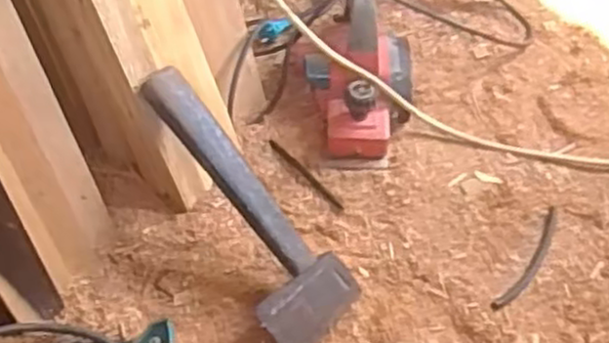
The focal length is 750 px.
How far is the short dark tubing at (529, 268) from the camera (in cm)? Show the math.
Edges: (557, 210), (495, 311)
Actual size ≈ 13.7 cm
Apparent size = √((557 − 495)² + (311 − 210)²) = 119 px
Depth = focal length × actual size / apparent size = 750 × 13.7 / 119 = 86.3 cm
